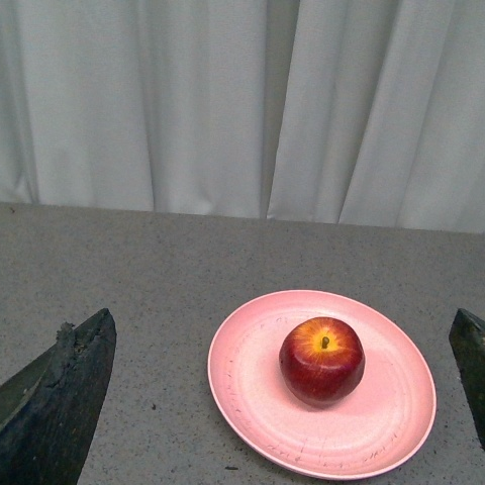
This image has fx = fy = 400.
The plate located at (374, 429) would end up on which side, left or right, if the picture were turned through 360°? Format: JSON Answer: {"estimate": "right"}
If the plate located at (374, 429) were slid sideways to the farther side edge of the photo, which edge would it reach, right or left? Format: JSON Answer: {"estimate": "left"}
